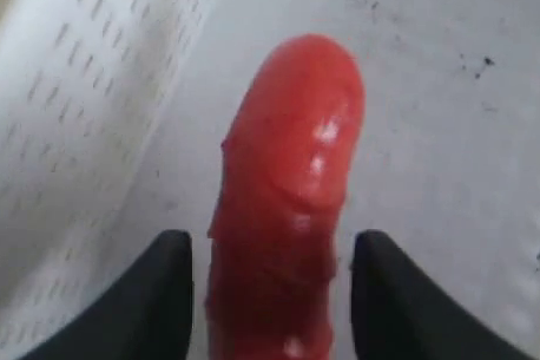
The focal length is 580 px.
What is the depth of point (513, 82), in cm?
18.2
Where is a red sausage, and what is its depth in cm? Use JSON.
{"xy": [290, 158], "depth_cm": 9.9}
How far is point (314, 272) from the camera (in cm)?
10.2
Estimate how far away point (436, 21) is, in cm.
18.6
